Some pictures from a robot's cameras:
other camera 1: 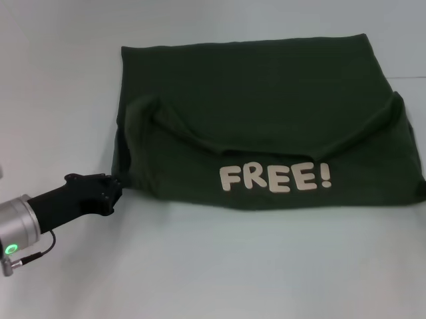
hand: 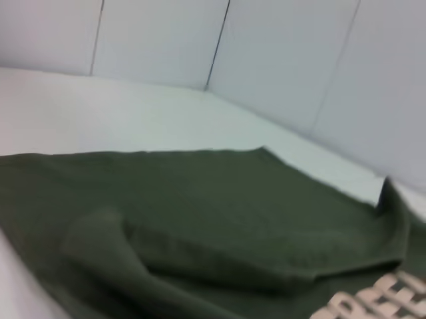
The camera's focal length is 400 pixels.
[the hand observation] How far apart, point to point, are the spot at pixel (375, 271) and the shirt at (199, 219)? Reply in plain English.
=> Straight-line distance, the spot at pixel (375, 271) to the shirt at (199, 219): 19.5 cm.
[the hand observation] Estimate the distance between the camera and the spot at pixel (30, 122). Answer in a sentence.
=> Measured from the camera, the spot at pixel (30, 122) is 59.3 cm away.
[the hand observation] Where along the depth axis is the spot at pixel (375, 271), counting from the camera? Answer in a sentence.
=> In camera coordinates, the spot at pixel (375, 271) has a depth of 43.6 cm.
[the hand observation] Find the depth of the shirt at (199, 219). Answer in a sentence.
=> Looking through the camera, the shirt at (199, 219) is about 44.2 cm away.
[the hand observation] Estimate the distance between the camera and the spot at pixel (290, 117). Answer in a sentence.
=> Along the camera's viewing axis, the spot at pixel (290, 117) is 106.9 cm out.
